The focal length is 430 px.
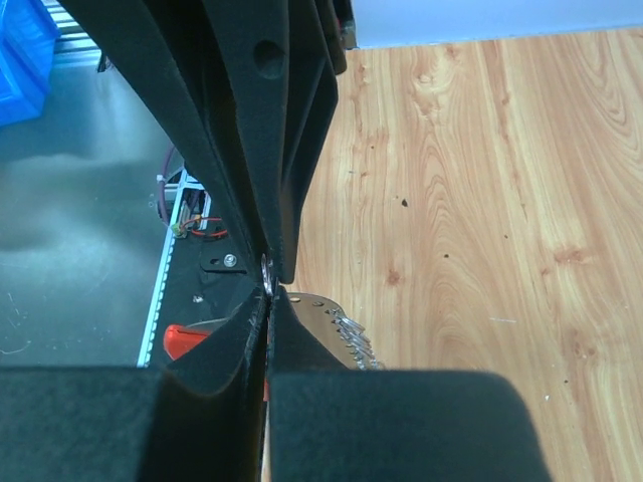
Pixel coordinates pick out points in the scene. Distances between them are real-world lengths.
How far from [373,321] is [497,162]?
0.232m

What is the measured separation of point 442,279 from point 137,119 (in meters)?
0.447

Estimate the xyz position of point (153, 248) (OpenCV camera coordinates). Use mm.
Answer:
(-190, 9, 473)

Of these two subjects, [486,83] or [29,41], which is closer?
[486,83]

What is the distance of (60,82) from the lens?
2.060ft

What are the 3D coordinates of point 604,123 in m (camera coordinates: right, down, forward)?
(0.315, -0.132, 0.505)

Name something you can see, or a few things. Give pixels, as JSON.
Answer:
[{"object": "metal ring", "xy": [267, 271]}]

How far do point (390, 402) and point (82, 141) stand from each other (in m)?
0.645

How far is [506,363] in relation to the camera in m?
0.389

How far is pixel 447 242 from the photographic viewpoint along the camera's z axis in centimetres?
45.0

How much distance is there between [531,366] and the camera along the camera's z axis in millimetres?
386

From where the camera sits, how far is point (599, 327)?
1.305ft

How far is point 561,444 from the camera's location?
357mm

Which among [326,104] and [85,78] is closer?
[326,104]

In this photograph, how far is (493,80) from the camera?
0.550 meters

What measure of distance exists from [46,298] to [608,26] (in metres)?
0.779

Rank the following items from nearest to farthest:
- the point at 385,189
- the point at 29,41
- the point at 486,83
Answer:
the point at 385,189, the point at 486,83, the point at 29,41

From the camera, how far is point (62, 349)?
16.66 inches
